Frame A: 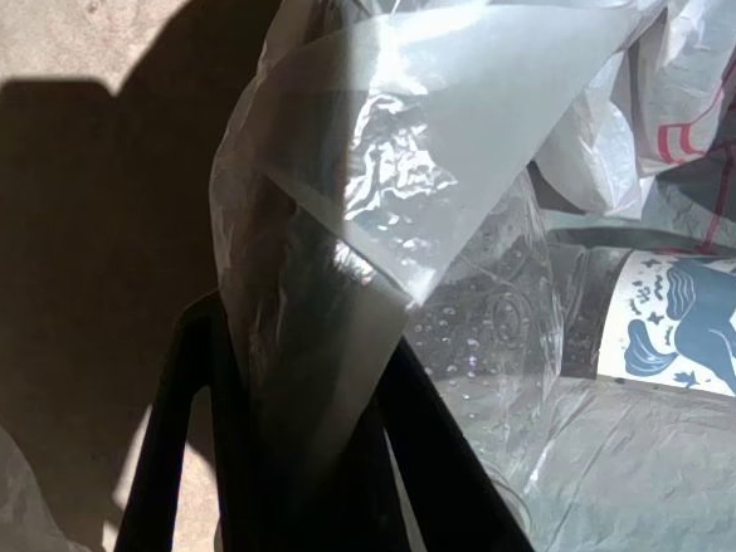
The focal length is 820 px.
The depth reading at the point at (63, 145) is 33.4 cm.
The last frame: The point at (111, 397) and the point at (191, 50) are 15.4 cm apart.
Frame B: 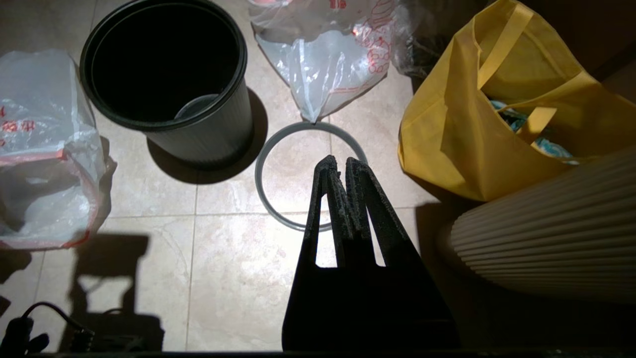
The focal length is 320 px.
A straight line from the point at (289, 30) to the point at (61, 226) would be 65.5 cm long.
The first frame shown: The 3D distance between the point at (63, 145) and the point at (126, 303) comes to 7.2 cm.
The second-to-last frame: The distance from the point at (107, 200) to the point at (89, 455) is 11.5 cm.
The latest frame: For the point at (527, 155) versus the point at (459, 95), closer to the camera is the point at (527, 155).
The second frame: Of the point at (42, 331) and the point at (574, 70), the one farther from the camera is the point at (42, 331).
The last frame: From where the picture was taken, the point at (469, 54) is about 44.9 cm away.
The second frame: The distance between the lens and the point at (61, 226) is 66.2 cm.
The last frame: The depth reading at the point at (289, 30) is 75.6 cm.
